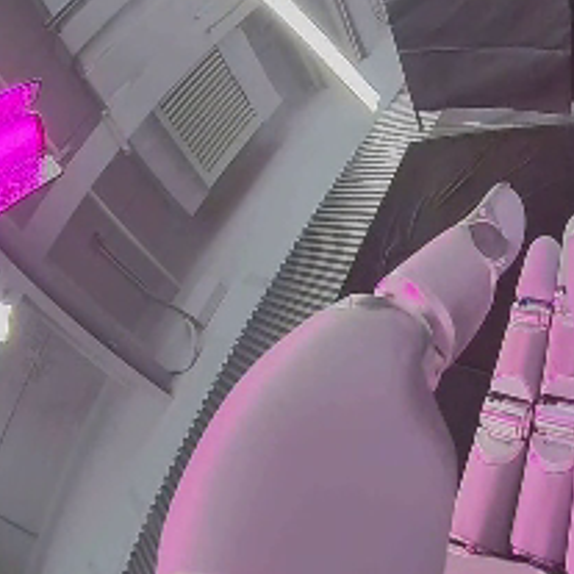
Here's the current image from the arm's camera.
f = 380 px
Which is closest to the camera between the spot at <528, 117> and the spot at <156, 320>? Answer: the spot at <528, 117>
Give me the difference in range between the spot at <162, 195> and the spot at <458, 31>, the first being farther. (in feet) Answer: 3.7 feet
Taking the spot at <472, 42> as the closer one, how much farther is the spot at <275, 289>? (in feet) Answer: 1.7 feet
